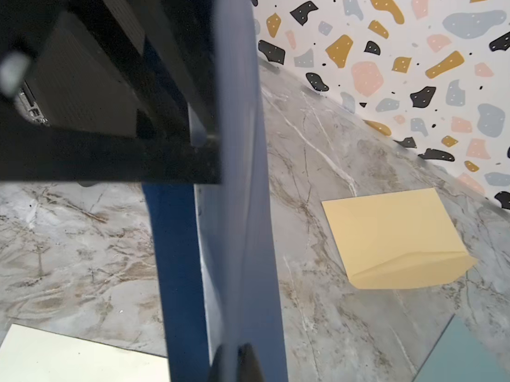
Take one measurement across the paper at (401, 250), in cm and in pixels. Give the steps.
True span: about 13.9 cm
Edge pixels: (394, 192), (406, 288)
Span in the image = sqrt((406 - 394)^2 + (288 - 192)^2) = 97 px
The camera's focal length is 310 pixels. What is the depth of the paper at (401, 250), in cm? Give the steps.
Distance = focal length * true span / span in the image = 310 * 13.9 / 97 = 44.4 cm
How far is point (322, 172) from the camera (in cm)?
48.6
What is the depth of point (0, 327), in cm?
30.7
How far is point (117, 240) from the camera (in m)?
0.37
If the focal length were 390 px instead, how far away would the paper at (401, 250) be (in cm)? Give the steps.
Distance = focal length * true span / span in the image = 390 * 13.9 / 97 = 55.9 cm
